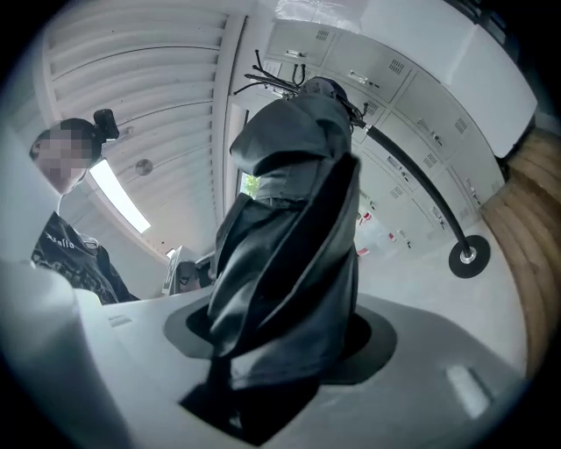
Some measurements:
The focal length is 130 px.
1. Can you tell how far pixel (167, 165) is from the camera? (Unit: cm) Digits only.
153.5
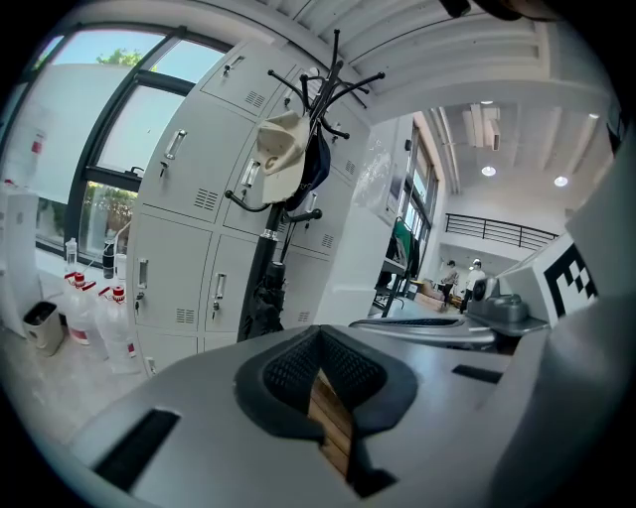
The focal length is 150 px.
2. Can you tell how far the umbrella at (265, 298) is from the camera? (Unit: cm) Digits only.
30.6
